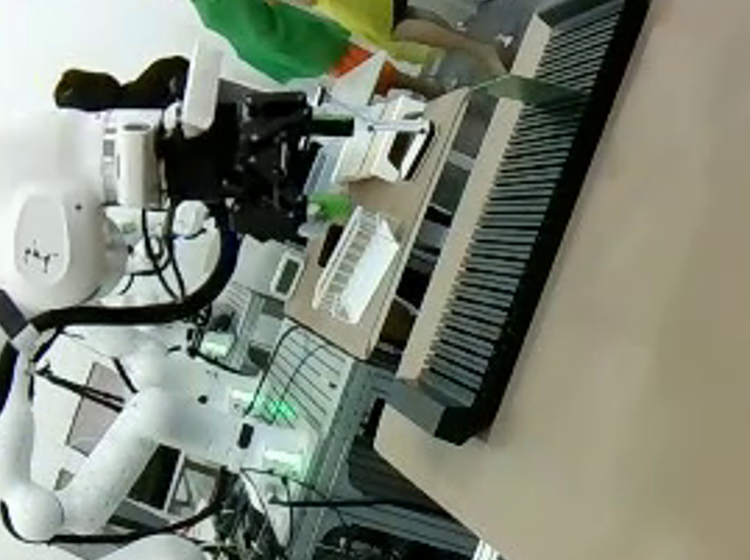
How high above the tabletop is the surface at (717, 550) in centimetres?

It's 0.0 cm up.

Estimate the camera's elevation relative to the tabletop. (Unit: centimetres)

It's 34.8 cm up.

